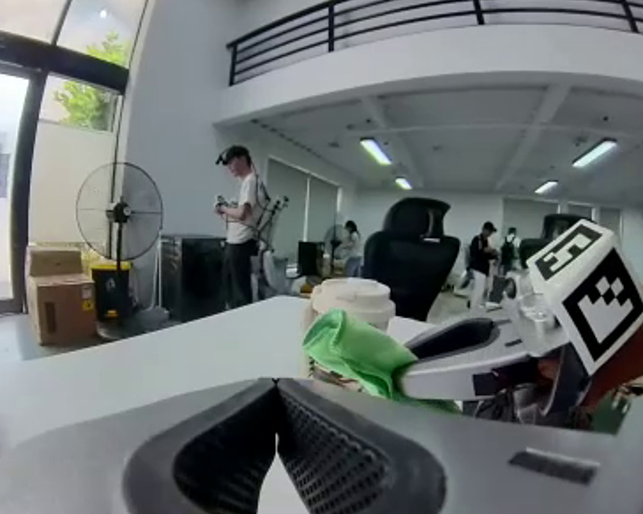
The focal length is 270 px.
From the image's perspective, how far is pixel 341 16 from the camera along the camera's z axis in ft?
8.200

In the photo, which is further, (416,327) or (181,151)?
(181,151)

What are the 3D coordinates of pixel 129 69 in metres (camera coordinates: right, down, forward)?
(-2.155, -2.228, 2.195)

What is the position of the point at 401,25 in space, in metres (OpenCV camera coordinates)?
(0.936, -2.379, 2.244)

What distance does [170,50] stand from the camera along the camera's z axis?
241.9 cm

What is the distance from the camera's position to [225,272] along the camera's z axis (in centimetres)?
280.4

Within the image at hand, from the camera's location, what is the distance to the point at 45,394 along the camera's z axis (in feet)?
0.738

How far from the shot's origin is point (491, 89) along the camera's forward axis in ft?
7.981

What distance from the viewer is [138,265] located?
7.793ft

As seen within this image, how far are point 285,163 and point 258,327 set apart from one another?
4693mm

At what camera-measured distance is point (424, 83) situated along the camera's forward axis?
7.187ft

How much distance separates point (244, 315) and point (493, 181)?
623.1 cm

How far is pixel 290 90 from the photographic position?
268.5 cm

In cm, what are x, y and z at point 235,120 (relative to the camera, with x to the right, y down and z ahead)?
(-111.3, -185.8, 322.2)

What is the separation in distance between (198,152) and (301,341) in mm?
3332

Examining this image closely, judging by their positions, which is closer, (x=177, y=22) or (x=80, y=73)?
(x=80, y=73)

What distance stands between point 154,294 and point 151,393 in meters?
2.500

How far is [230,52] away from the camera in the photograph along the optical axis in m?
3.224

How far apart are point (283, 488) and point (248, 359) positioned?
0.285 m

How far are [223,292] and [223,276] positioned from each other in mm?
188

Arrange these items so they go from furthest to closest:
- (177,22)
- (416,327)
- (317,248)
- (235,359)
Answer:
(317,248), (177,22), (416,327), (235,359)

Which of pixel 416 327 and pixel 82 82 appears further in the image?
pixel 82 82

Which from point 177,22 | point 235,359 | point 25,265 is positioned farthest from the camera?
point 177,22
